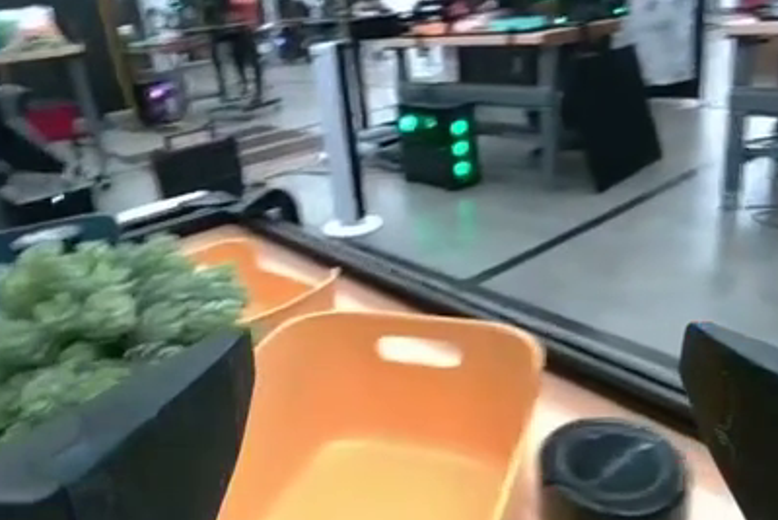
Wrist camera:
In standard image coordinates, where y grows downward, which of the green plant or the black cap at (611, 464) has the larger y value?
the black cap
If the black cap at (611, 464) gets picked up only if it is not closer to the camera than the green plant, does the black cap at (611, 464) get picked up?
no
Which way would a fan aimed from the black cap at (611, 464) at the green plant push the air, left or right as seen by the camera?
left
To set a cup down right next to the black cap at (611, 464), which side of the image should it go on, left or right?
right
Would a depth camera at this viewpoint give the black cap at (611, 464) a lesser depth reading than the green plant?
yes
Would packing the green plant away shrink the tally of items left of the gripper in the camera's view?
yes
